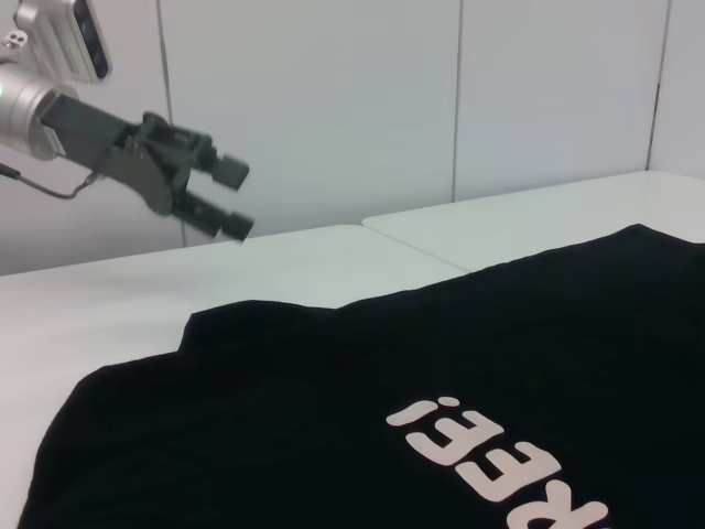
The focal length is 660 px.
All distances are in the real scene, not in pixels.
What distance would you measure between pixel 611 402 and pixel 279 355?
231mm

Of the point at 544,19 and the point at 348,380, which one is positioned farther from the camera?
the point at 544,19

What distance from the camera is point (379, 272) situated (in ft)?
2.266

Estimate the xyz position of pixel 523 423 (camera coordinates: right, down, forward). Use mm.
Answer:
(100, 96, 409)

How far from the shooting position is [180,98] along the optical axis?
792 millimetres

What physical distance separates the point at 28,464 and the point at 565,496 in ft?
0.993

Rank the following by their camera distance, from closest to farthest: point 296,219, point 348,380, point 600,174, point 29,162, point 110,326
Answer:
point 348,380
point 110,326
point 29,162
point 296,219
point 600,174

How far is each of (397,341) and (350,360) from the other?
1.90 inches

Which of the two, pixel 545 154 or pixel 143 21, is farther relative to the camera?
pixel 545 154

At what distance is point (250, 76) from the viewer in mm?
817

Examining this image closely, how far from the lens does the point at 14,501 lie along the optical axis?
36.1cm

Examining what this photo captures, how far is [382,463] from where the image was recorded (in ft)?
1.227

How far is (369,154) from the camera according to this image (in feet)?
3.009

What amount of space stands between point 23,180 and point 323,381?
1.558 ft

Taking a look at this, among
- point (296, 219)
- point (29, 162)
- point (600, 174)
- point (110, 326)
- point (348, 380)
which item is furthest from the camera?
point (600, 174)

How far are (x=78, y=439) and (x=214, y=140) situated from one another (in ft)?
1.635

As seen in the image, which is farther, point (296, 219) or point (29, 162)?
point (296, 219)

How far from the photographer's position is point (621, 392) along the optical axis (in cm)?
44.5

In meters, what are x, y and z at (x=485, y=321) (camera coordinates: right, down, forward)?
(0.105, 0.046, 0.558)

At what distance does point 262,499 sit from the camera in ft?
1.132

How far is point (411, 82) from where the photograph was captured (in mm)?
908

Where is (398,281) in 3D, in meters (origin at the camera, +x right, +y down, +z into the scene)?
(0.039, 0.015, 0.665)

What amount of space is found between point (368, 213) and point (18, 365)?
0.535 metres
